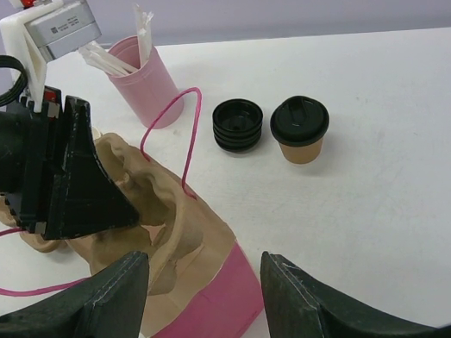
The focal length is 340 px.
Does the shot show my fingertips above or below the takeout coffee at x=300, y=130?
Below
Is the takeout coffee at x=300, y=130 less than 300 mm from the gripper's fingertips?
No
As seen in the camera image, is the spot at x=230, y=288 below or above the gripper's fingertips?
Below
